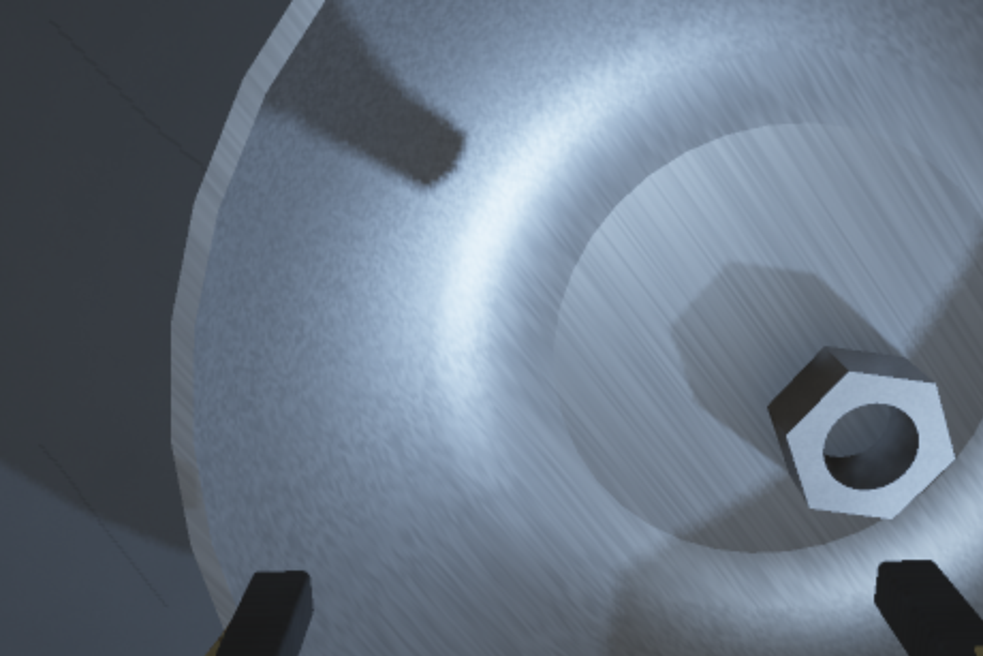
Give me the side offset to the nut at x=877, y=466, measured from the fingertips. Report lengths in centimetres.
That's 5.5 cm right.
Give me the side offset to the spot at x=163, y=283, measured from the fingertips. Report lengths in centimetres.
That's 7.3 cm left.
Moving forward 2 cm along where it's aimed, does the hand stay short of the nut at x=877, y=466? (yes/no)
Yes
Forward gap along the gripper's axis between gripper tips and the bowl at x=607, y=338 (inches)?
Looks like 2.1 in.
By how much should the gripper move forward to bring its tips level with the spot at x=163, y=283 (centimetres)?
About 5.7 cm.
